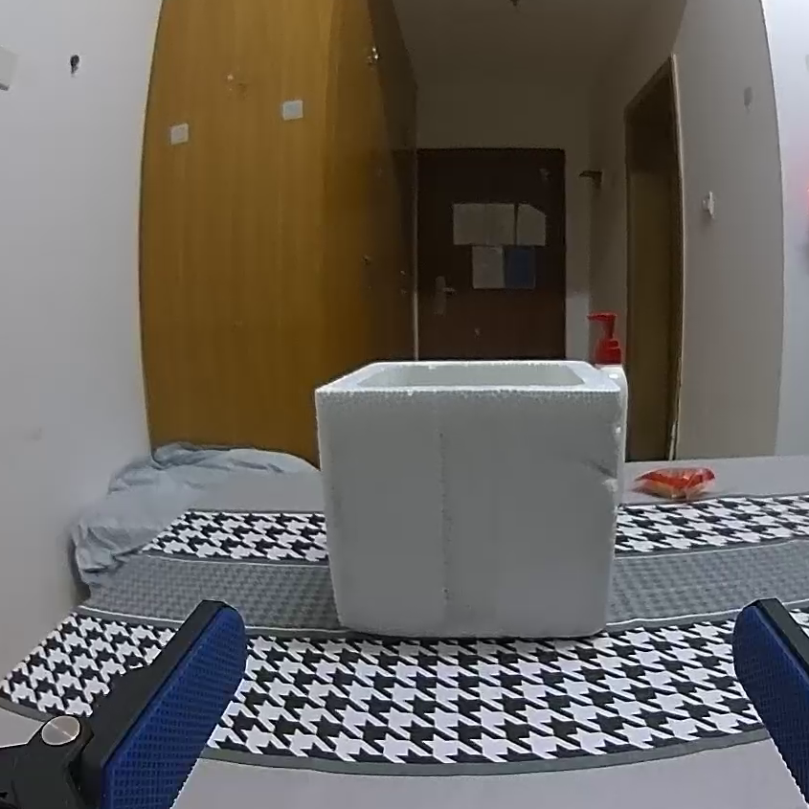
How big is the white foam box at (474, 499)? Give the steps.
Real size ~ 17.8 cm
Endpoints: (323, 499), (619, 499)
Apparent size = 619 - 323 = 296 px
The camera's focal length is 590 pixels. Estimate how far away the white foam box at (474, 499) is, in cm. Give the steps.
Distance = focal length * real size / apparent size = 590 * 17.8 / 296 = 35.5 cm
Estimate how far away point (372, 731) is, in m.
0.28
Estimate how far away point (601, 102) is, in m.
3.34
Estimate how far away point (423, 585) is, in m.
0.35
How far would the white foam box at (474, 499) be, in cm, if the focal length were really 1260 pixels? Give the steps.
Distance = focal length * real size / apparent size = 1260 * 17.8 / 296 = 75.8 cm
